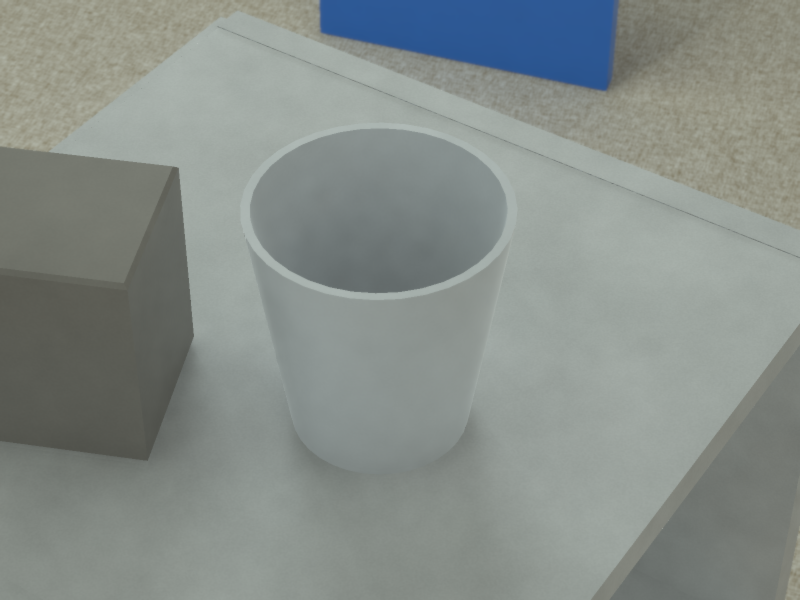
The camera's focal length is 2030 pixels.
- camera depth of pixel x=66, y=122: 288.9 centimeters.
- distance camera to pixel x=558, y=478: 66.4 centimeters.
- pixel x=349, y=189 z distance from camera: 66.8 centimeters.
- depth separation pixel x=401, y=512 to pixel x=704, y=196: 11.8 centimeters.
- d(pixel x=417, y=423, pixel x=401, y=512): 3.0 centimeters.
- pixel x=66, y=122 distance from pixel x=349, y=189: 227.9 centimeters.
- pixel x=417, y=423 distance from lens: 64.7 centimeters.
